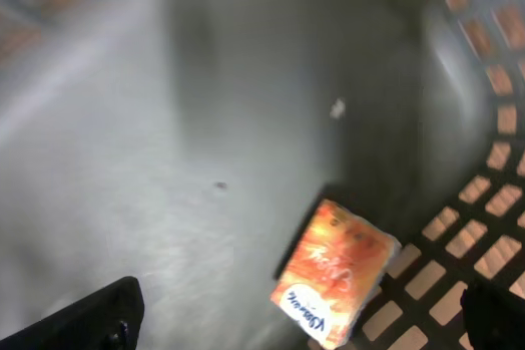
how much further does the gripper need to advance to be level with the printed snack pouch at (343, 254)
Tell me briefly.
81 millimeters in the pointing direction.
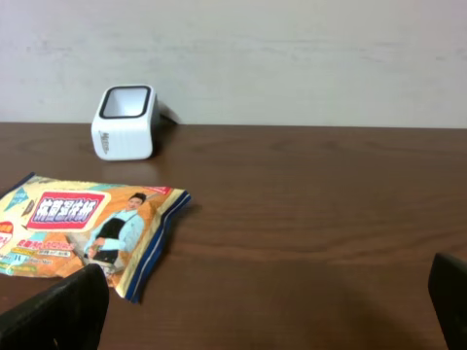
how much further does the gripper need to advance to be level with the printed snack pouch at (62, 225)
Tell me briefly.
186 millimeters in the pointing direction.
